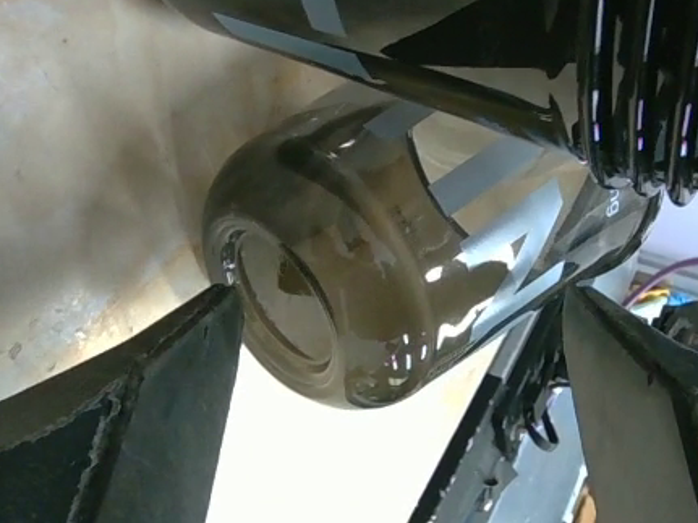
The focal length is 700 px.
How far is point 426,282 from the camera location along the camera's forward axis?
0.135m

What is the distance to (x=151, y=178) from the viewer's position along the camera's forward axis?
15.4 cm

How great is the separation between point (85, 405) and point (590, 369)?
0.281 ft

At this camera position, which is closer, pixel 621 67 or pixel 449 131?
pixel 621 67

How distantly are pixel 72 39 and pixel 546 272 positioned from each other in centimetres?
10.9

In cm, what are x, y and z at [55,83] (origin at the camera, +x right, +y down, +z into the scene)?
(-5.2, -3.2, 12.7)

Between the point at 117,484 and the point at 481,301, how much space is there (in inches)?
3.22

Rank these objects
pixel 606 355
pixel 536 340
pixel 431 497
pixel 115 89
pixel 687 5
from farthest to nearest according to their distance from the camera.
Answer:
pixel 536 340 → pixel 431 497 → pixel 115 89 → pixel 606 355 → pixel 687 5

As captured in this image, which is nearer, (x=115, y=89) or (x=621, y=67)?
(x=621, y=67)

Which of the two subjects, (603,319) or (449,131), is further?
(449,131)

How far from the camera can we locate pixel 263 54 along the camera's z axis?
0.560 feet

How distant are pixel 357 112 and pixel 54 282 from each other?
0.224 feet

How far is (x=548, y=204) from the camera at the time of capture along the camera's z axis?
0.152m

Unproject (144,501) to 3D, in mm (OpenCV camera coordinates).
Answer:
(-27, 32, 99)

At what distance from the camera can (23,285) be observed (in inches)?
5.32

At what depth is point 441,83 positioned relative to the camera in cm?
9.5

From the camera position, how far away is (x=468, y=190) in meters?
0.141

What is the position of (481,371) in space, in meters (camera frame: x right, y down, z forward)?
(0.079, 0.065, 0.415)

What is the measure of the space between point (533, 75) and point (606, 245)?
10.3 centimetres

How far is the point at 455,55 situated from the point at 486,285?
0.067m

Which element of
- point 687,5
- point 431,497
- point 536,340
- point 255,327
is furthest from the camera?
point 536,340

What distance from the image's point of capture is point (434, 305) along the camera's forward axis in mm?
137

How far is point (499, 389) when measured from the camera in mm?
456
